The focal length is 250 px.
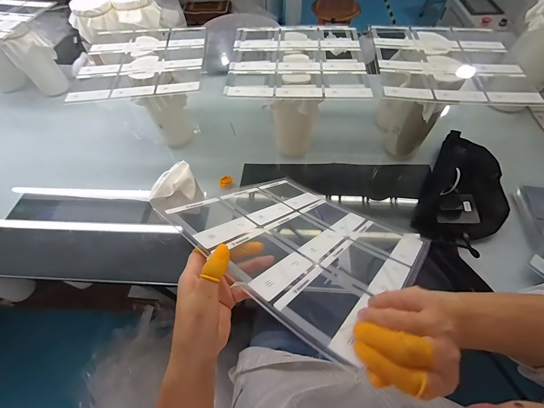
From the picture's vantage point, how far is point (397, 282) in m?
0.30

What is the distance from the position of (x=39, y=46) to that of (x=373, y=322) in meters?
1.17

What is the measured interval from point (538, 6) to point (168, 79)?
0.99 meters

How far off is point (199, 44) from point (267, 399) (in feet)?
2.50

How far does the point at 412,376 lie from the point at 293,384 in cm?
28.1

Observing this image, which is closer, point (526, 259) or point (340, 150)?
point (526, 259)

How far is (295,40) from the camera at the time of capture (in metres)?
0.62

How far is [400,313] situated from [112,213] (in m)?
1.92

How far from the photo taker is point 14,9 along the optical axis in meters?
0.81

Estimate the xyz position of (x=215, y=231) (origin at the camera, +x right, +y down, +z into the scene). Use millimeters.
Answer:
(-70, 34, 317)

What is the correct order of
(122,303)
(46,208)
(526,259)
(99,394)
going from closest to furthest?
(526,259)
(99,394)
(122,303)
(46,208)

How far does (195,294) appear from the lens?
0.24 meters

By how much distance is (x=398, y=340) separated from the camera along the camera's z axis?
183mm

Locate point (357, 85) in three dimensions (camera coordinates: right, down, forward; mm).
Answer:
(166, -229, 494)

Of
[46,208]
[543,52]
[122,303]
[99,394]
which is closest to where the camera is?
[543,52]

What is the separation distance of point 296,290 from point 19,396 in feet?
5.13

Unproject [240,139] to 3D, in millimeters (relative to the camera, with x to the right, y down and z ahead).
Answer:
(-108, -220, 865)

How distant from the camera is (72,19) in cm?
73.1

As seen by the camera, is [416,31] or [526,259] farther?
[416,31]

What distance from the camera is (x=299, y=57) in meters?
0.57

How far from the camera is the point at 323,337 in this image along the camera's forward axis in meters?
0.22

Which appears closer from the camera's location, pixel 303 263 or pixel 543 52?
pixel 303 263

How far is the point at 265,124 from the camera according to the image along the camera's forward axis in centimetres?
86.3
